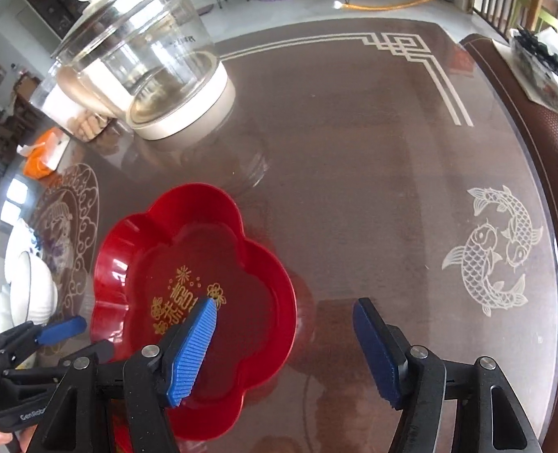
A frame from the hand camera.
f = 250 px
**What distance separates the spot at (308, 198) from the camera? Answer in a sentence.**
The camera sees the spot at (308, 198) at a depth of 19.3 centimetres.

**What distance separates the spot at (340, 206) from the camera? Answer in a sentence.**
The camera sees the spot at (340, 206) at a depth of 18.4 centimetres.

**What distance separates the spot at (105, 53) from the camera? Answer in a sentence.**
The camera sees the spot at (105, 53) at a depth of 15.5 centimetres.

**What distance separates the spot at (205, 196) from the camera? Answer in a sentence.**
The camera sees the spot at (205, 196) at a depth of 17.4 centimetres.

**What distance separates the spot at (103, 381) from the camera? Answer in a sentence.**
The camera sees the spot at (103, 381) at a depth of 5.7 centimetres.

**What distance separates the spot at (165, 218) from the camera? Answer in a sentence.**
The camera sees the spot at (165, 218) at a depth of 18.9 centimetres.

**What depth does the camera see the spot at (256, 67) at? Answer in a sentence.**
As far as I can tell, the spot at (256, 67) is 27.3 centimetres from the camera.

